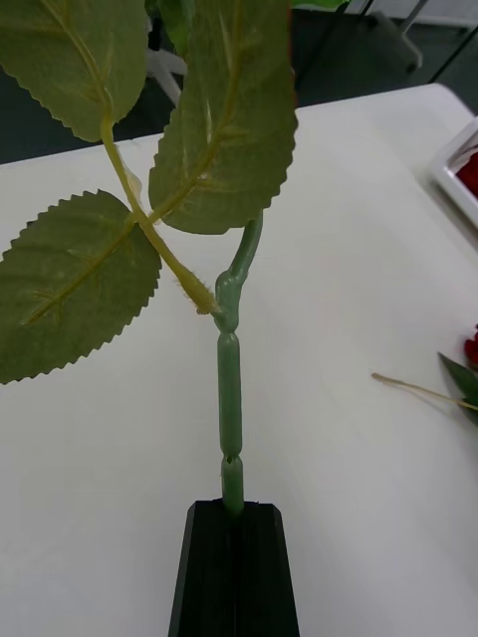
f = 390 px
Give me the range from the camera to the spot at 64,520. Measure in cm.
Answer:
Roughly 25.5 cm.
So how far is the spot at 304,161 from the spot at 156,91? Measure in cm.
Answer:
Roughly 134.7 cm.
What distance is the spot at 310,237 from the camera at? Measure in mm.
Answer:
Roughly 482 mm.
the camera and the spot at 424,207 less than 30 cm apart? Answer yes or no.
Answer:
No.
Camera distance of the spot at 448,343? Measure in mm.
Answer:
Roughly 503 mm.
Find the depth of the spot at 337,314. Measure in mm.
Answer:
Roughly 443 mm.
